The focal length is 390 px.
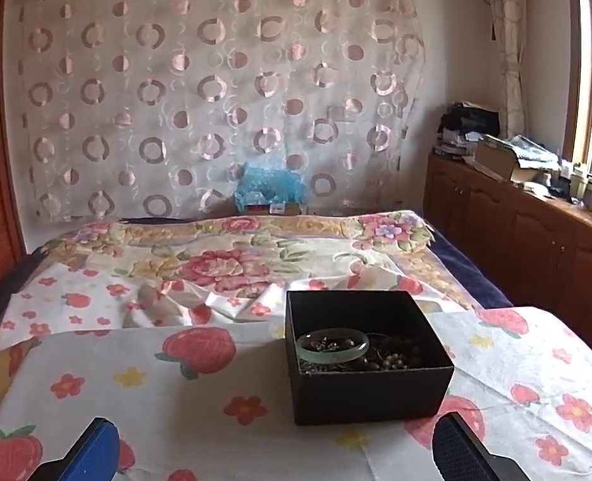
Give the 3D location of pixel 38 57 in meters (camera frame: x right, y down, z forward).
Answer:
(-1.354, -1.077, 1.623)

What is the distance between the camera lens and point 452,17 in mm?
1997

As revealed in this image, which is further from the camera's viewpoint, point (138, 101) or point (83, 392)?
point (138, 101)

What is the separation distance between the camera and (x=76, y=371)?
327 millimetres

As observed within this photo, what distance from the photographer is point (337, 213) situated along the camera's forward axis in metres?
2.274

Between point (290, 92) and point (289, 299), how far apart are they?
74.23 inches

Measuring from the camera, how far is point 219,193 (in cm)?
215.6

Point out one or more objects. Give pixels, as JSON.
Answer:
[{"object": "green bangle", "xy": [332, 346]}]

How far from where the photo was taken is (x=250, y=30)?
1867mm

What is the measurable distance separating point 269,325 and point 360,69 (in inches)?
77.56

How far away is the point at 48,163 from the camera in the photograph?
1848mm

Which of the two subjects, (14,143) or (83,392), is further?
(14,143)

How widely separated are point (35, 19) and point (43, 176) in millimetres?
932

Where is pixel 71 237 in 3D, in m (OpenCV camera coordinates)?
(-0.799, -0.038, 1.238)

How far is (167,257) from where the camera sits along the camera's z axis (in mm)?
1229

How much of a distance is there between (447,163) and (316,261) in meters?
1.316

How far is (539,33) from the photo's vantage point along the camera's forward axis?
65.99 inches
